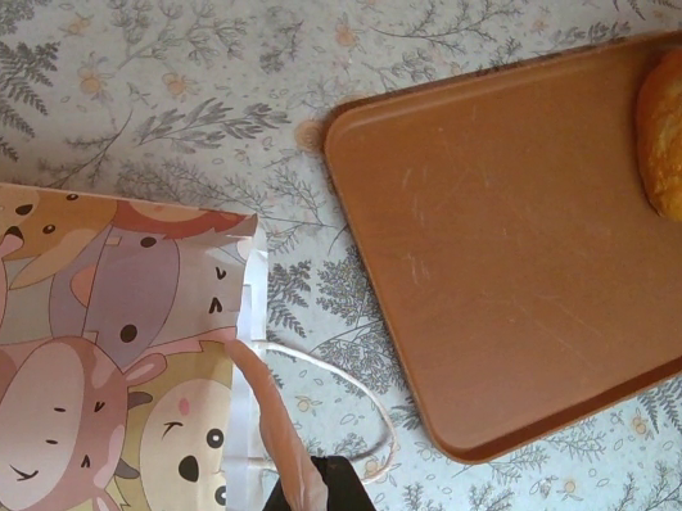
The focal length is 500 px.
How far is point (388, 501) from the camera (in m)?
0.340
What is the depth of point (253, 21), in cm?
37.4
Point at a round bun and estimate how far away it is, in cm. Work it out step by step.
Position in the image: (676, 114)
Edges: (676, 49), (676, 220)
Size in the image = 220 - 49 = 171 px
Real size ≈ 13.7 cm
Depth = focal length · real size / size in the image = 500 · 13.7 / 171 = 40.1 cm
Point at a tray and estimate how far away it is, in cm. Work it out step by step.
Position in the image: (540, 294)
Edges: (507, 69), (598, 409)
Size in the image = √((598 - 507)² + (409 - 69)²) = 352 px
Real size ≈ 27.8 cm
Depth = focal length · real size / size in the image = 500 · 27.8 / 352 = 39.5 cm
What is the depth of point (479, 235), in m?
0.378
